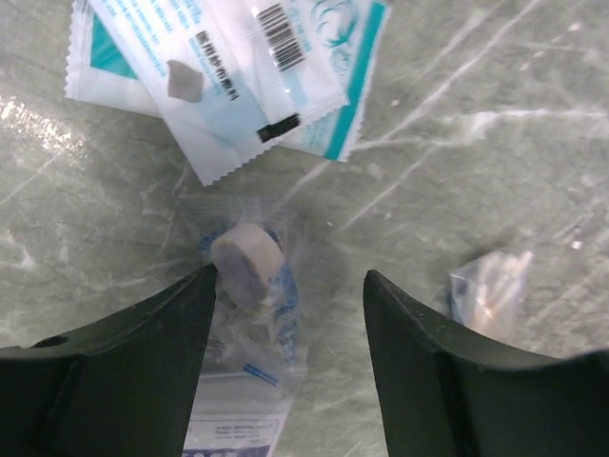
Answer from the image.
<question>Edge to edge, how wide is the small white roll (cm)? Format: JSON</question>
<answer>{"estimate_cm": 2.5}</answer>
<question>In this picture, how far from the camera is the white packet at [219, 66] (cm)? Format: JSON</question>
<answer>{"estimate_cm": 12.1}</answer>
